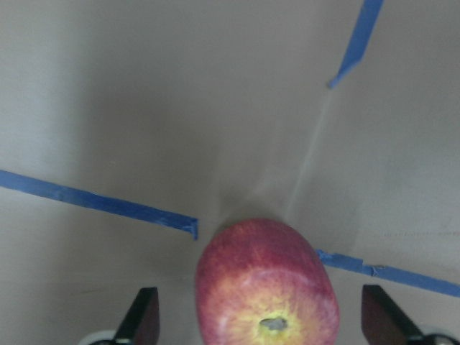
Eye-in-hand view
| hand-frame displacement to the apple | Right by 0 cm, then up by 1 cm, then back by 1 cm. |
